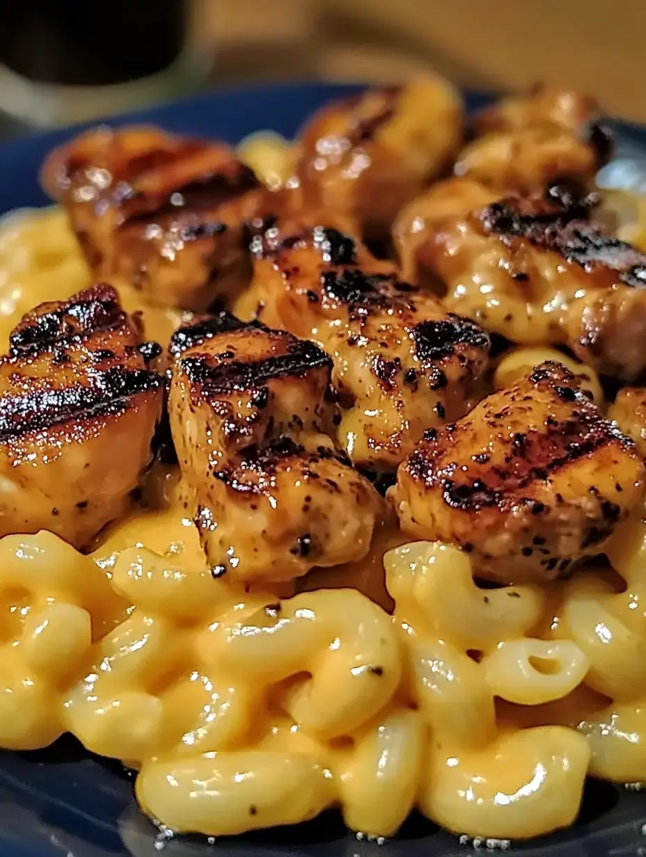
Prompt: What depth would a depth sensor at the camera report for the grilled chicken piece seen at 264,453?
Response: About 0.273 m.

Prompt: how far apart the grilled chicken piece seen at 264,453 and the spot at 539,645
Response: approx 0.055 m

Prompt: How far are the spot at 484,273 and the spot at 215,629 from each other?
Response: ~0.084 m

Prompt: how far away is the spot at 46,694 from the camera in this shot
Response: Somewhere near 0.269 m.

